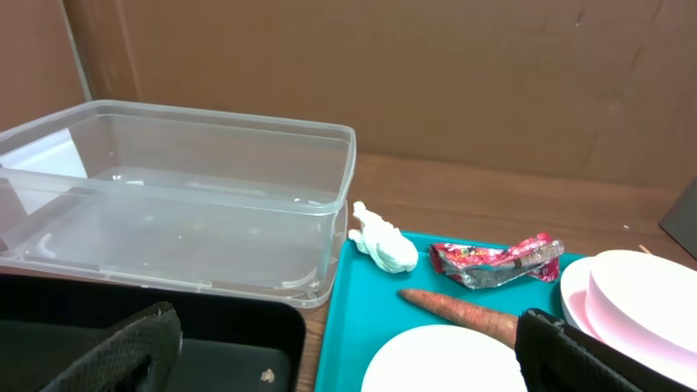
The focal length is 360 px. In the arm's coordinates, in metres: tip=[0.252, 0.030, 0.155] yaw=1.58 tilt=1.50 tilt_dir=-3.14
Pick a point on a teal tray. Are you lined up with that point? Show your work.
Teal tray: at (371, 315)
Spot straight below the gripper: below the picture
Gap right in the picture ≈ 0.036 m
Gap up in the picture ≈ 0.148 m
Picture right, in the arm's axes = (cos(yaw), sin(yaw)) = (cos(1.58), sin(1.58)) = (-0.009, 1.000)
Picture up, in the arm's axes = (-sin(yaw), cos(yaw)) = (-1.000, -0.009)
Move = gap right * picture right + gap up * picture up = 0.036 * (-0.009, 1.000) + 0.148 * (-1.000, -0.009) = (-0.148, 0.035) m
Target = tip + move = (0.252, 0.030) + (-0.148, 0.035) = (0.104, 0.065) m
Length of the move = sqrt((-0.148)^2 + 0.035^2) = 0.152 m
Lined up (within 0.02 m)? 0.152 >= 0.02, so no
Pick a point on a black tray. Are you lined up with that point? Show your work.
Black tray: at (243, 332)
Spot straight below the gripper: below the picture
Gap right in the picture ≈ -0.064 m
Gap up in the picture ≈ 0.113 m
Picture right, in the arm's axes = (cos(yaw), sin(yaw)) = (cos(1.58), sin(1.58)) = (-0.009, 1.000)
Picture up, in the arm's axes = (-sin(yaw), cos(yaw)) = (-1.000, -0.009)
Move = gap right * picture right + gap up * picture up = -0.064 * (-0.009, 1.000) + 0.113 * (-1.000, -0.009) = (-0.112, -0.065) m
Target = tip + move = (0.252, 0.030) + (-0.112, -0.065) = (0.140, -0.035) m
Length of the move = sqrt((-0.112)^2 + (-0.065)^2) = 0.129 m
Lined up (within 0.02 m)? 0.129 >= 0.02, so no
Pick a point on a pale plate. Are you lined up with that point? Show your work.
Pale plate: at (443, 358)
Spot straight below the gripper: below the picture
Gap right in the picture ≈ 0.076 m
Gap up in the picture ≈ 0.082 m
Picture right, in the arm's axes = (cos(yaw), sin(yaw)) = (cos(1.58), sin(1.58)) = (-0.009, 1.000)
Picture up, in the arm's axes = (-sin(yaw), cos(yaw)) = (-1.000, -0.009)
Move = gap right * picture right + gap up * picture up = 0.076 * (-0.009, 1.000) + 0.082 * (-1.000, -0.009) = (-0.083, 0.075) m
Target = tip + move = (0.252, 0.030) + (-0.083, 0.075) = (0.169, 0.105) m
Length of the move = sqrt((-0.083)^2 + 0.075^2) = 0.112 m
Lined up (within 0.02 m)? 0.112 >= 0.02, so no
